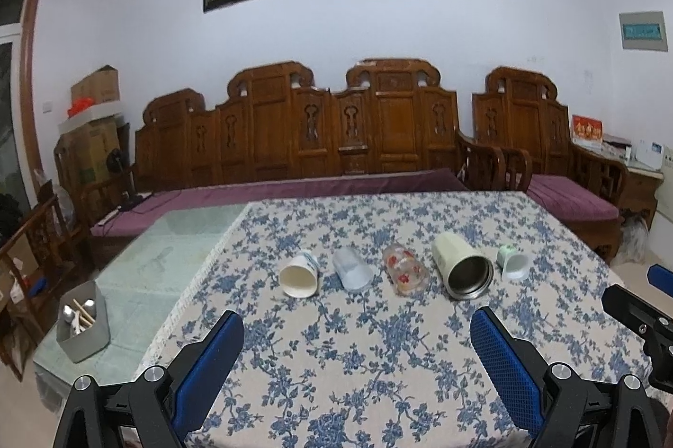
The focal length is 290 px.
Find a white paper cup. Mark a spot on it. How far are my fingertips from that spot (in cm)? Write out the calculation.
Where the fingertips would meet: pixel (357, 306), depth ≈ 13.1 cm
White paper cup: pixel (299, 275), depth ≈ 51.0 cm
Ahead = object depth - fingertip depth = 51.0 - 13.1 = 37.9 cm
Right of the fingertips ≈ -10.5 cm
Down from the fingertips ≈ 4.6 cm
Distance = √(ahead² + right² + down²) = √(37.9² + (-10.5)² + 4.6²) = 39.6 cm
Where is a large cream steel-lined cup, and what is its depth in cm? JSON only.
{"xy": [454, 258], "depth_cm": 47.5}
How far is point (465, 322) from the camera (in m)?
0.441
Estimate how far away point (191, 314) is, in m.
0.475
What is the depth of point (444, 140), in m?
1.525
